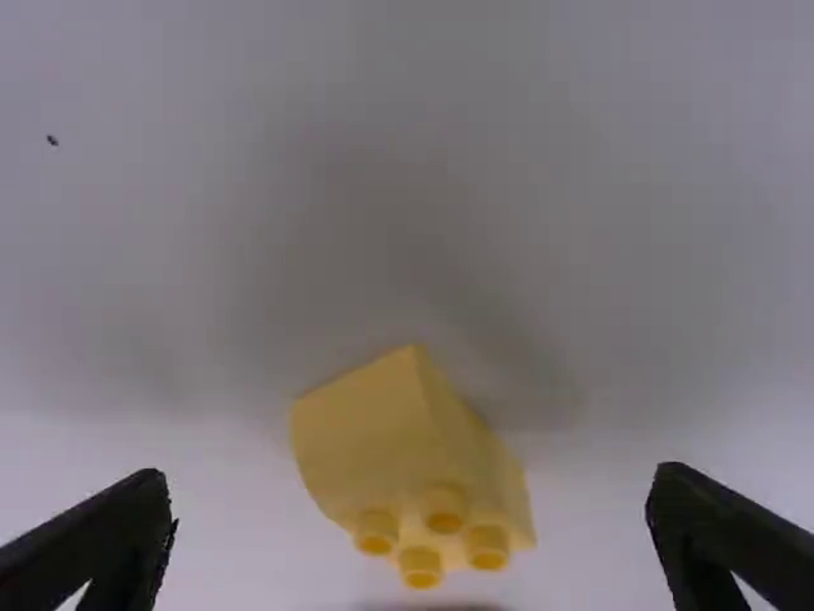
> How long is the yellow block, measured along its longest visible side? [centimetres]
5.0 centimeters
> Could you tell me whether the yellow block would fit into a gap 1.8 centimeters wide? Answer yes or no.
no
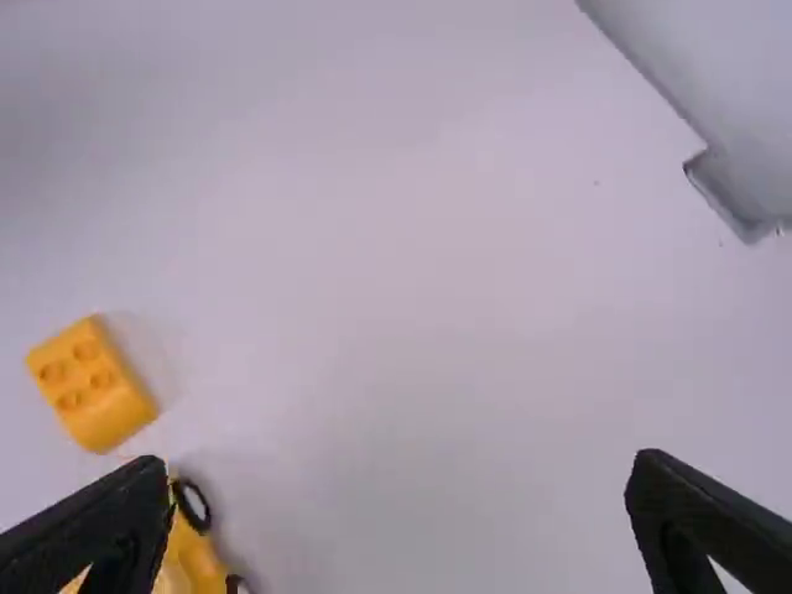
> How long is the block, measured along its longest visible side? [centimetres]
5.8 centimeters
